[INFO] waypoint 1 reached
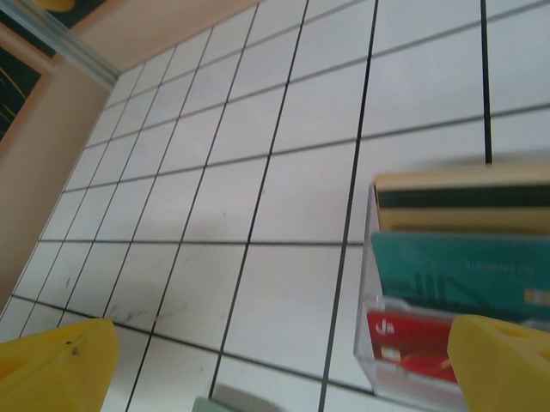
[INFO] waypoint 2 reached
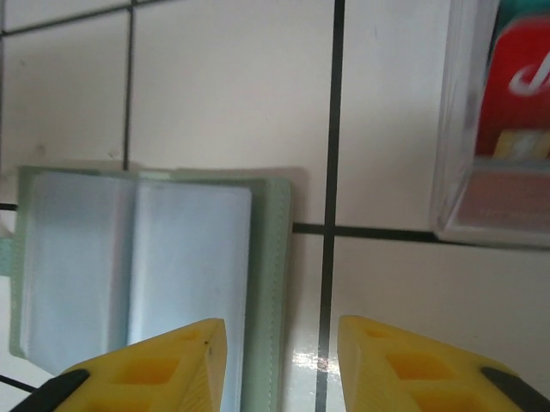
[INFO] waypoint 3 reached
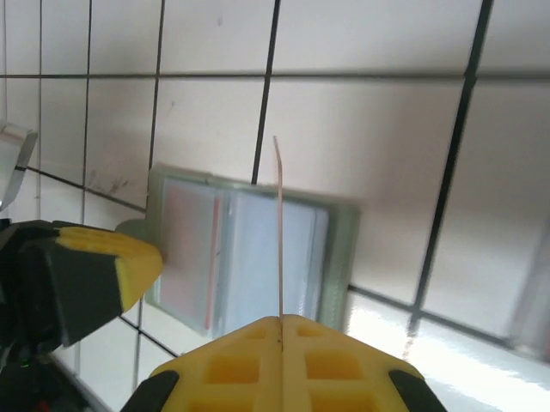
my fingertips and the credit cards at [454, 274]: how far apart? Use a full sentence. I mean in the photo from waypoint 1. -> The credit cards at [454, 274] lie roughly 4.7 in from the fingertips.
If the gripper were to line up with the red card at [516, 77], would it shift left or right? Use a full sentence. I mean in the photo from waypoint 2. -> Compared with the jaws, the red card at [516, 77] is off to the right.
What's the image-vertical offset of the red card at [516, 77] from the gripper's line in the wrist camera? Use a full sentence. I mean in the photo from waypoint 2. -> Seen from the wrist camera, the red card at [516, 77] sits off the gripper axis vertically, at 2.6 in up.
